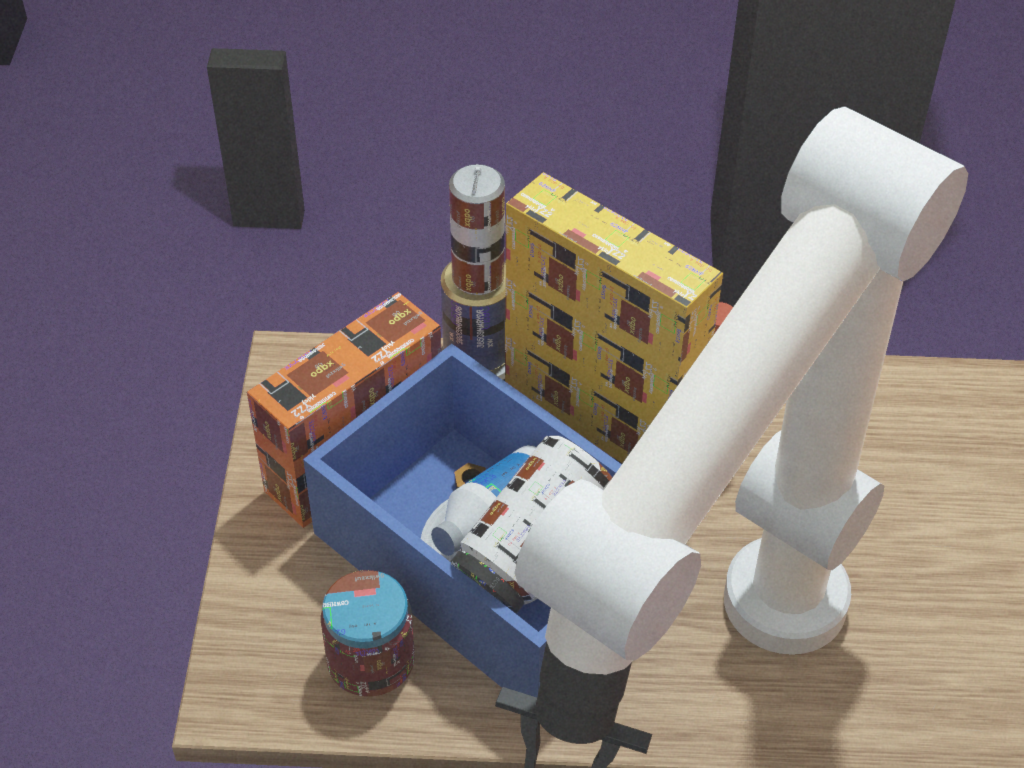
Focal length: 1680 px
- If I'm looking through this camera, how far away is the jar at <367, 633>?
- The jar at <367, 633> has a depth from the camera of 1.49 m.
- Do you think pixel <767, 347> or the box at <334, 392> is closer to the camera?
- Looking at pixel <767, 347> and the box at <334, 392>, what sits nearer the lens is pixel <767, 347>.
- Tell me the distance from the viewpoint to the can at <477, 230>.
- By my estimate, the can at <477, 230> is 1.61 m from the camera.
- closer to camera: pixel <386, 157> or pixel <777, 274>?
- Between pixel <777, 274> and pixel <386, 157>, the nearer to the camera turns out to be pixel <777, 274>.
